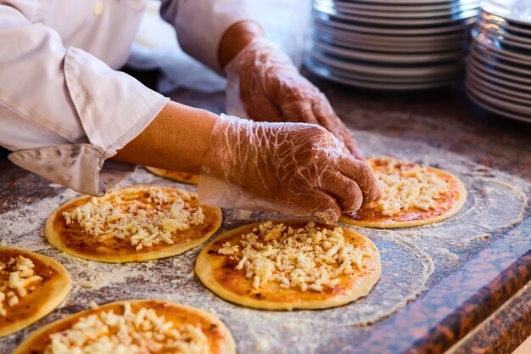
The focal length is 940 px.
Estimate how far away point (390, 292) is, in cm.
91.3
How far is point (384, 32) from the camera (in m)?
1.322
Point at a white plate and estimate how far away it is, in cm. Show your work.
Position in the image: (391, 30)
Opposite edges: (315, 19), (464, 30)
Size in pixels = √((464 - 315)² + (30 - 19)²) = 149 px
Real size ≈ 21.4 cm
Distance from the camera = focal length · real size / size in pixels = 940 · 21.4 / 149 = 135.0 cm
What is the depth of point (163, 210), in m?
1.054
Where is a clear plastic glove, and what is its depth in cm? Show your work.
Position in the image: (283, 171)
Opposite edges: (204, 159), (377, 184)
Size in pixels = √((377 - 204)² + (184 - 159)²) = 175 px
Real size ≈ 18.3 cm
Distance from the camera = focal length · real size / size in pixels = 940 · 18.3 / 175 = 98.3 cm
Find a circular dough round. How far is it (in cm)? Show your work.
Position in the image: (273, 291)
Opposite edges: (195, 271), (378, 276)
Size in pixels = √((378 - 195)² + (276 - 271)²) = 183 px
Real size ≈ 18.0 cm
Distance from the camera = focal length · real size / size in pixels = 940 · 18.0 / 183 = 92.5 cm
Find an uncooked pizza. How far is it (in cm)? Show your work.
Position in the image: (290, 265)
Opposite edges: (195, 266), (380, 266)
Size in pixels = 380 - 195 = 185 px
Real size ≈ 18.7 cm
Distance from the camera = focal length · real size / size in pixels = 940 · 18.7 / 185 = 95.0 cm
